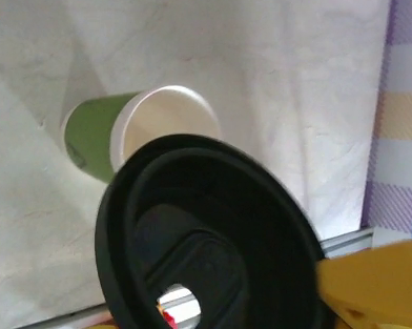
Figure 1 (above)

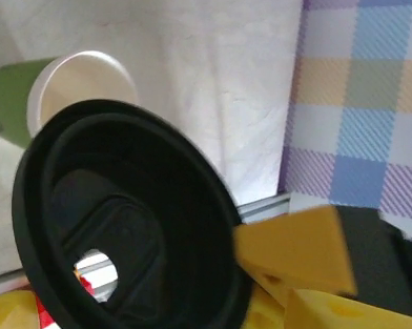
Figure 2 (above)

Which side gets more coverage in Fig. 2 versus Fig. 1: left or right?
Right.
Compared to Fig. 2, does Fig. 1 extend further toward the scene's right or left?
Left.
